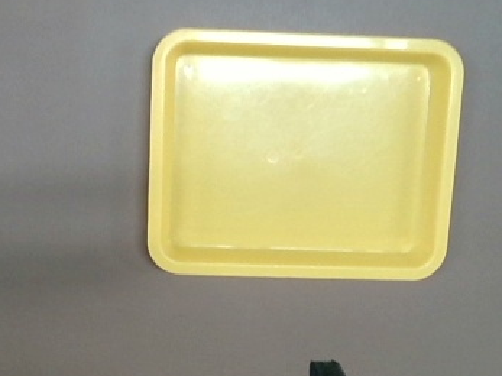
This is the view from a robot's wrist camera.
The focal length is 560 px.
Question: I'm about to grab the yellow tray. How wide is it?
Answer: 12.9 inches.

Question: What's the depth of the yellow tray in this frame?
Answer: 24.7 inches.

